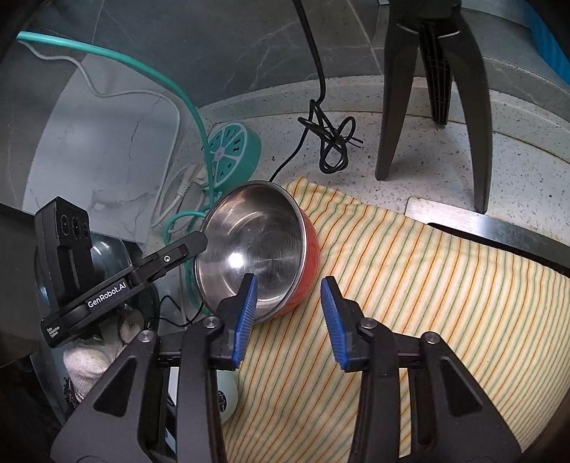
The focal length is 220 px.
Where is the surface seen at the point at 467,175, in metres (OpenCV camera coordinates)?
(0.163, -0.053, 0.145)

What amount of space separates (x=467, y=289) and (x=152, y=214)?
45.5cm

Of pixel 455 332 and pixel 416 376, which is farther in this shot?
pixel 455 332

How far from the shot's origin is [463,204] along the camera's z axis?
0.146m

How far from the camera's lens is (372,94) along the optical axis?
17.8 cm

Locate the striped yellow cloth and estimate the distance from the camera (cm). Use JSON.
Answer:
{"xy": [409, 291], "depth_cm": 13.7}

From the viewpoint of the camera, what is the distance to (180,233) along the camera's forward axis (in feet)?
1.202

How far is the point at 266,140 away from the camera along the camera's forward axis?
11.30 inches

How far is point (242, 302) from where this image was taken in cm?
9.6

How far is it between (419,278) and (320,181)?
0.142 m

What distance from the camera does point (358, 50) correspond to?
5.10 inches

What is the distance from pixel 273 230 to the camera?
0.597ft

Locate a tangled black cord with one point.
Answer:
(331,139)

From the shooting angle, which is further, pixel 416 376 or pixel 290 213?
pixel 290 213

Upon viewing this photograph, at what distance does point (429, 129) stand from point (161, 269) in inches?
10.75

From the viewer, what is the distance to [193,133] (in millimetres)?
360

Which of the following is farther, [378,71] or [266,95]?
[266,95]

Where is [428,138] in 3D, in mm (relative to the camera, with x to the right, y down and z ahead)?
(139, -94, 172)

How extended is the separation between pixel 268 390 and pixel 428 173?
256 millimetres
